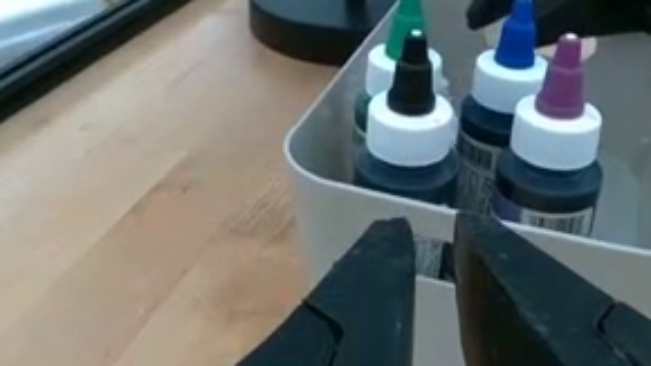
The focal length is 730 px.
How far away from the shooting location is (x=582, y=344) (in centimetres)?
6.6

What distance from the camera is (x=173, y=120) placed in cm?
41.8

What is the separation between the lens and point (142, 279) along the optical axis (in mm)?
314

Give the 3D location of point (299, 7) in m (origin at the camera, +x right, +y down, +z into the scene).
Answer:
(-0.017, -0.119, 0.487)

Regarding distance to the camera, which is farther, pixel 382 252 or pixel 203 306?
pixel 203 306

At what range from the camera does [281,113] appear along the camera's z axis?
1.397ft

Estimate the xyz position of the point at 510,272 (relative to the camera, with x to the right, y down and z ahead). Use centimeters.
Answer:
(2.1, 1.0, 8.3)

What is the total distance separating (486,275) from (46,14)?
1.195 metres

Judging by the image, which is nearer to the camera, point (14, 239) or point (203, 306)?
point (203, 306)

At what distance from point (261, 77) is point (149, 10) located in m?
0.124

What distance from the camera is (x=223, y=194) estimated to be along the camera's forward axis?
1.188 ft

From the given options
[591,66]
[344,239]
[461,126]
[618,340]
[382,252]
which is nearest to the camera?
[618,340]

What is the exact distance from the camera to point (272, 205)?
1.165 feet

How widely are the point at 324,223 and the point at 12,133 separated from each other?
0.793ft

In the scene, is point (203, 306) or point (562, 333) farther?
point (203, 306)

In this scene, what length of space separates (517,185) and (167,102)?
0.852ft

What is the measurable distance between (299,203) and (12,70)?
268 mm

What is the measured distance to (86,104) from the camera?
1.417 ft

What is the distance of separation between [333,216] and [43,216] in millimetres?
173

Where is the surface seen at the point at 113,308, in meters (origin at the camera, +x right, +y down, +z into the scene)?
(-0.084, 0.049, 0.301)

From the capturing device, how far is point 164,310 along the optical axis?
29.9 cm

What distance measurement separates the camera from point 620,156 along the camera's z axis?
36.5 centimetres

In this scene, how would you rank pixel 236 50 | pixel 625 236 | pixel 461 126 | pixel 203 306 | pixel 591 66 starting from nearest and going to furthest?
pixel 461 126
pixel 203 306
pixel 625 236
pixel 591 66
pixel 236 50
